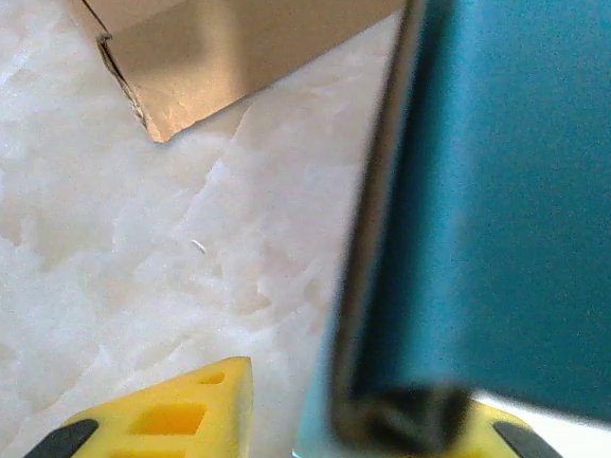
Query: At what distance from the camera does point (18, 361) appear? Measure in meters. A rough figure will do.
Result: 0.14m
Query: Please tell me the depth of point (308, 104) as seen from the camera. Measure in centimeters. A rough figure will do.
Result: 18cm
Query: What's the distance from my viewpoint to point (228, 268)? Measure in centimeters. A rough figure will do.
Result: 15cm
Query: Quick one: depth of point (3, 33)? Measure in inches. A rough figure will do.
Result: 8in
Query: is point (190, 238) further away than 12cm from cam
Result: yes
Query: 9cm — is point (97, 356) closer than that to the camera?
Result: no
